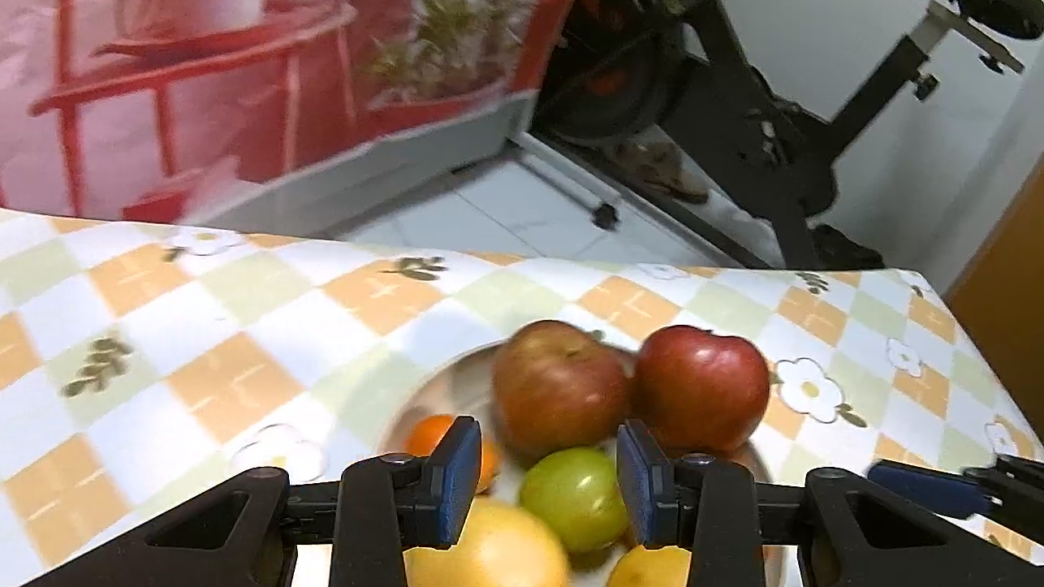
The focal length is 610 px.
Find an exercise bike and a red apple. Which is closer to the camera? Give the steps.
Exercise bike: pixel (623, 71), depth ≈ 119.9 cm
Red apple: pixel (701, 386), depth ≈ 26.4 cm
Depths: 26.4 < 119.9
Closer to the camera: red apple
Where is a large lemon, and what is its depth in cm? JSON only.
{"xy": [506, 555], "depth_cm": 20.1}
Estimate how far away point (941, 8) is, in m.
0.78
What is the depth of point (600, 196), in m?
1.26
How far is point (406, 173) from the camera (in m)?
1.09
